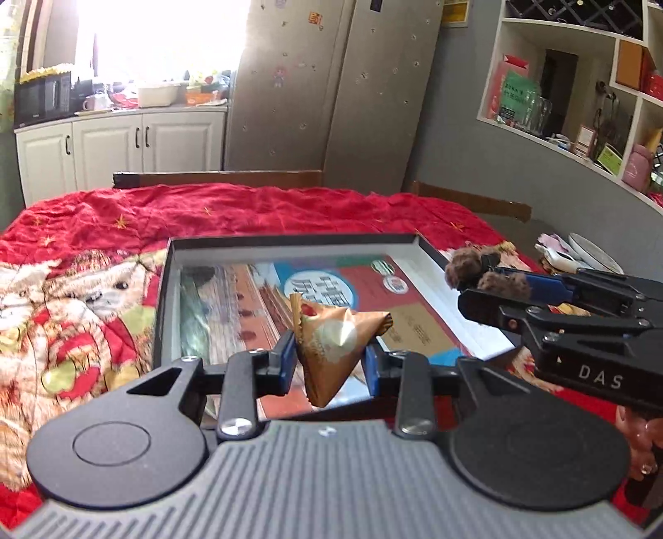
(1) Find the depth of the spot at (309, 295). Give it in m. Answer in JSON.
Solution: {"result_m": 0.317}
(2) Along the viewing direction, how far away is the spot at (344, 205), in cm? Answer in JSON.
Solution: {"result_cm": 53.5}
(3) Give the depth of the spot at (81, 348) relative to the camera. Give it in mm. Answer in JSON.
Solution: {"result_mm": 197}
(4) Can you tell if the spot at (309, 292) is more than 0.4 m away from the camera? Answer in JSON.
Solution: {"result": false}
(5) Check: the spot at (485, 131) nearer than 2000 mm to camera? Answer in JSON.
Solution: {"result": true}
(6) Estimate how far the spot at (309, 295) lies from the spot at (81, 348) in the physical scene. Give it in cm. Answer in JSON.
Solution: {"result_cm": 23.3}
